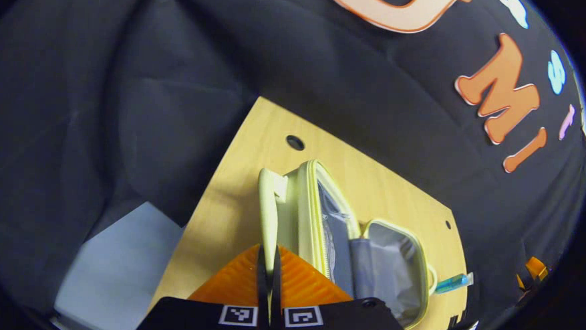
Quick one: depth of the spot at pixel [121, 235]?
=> Roughly 29 inches.
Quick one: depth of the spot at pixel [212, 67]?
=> Roughly 19 inches.
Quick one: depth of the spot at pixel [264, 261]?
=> Roughly 4 inches.
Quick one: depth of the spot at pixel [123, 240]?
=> Roughly 29 inches.
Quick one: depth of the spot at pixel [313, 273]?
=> Roughly 4 inches.
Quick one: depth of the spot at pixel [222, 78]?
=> Roughly 20 inches.
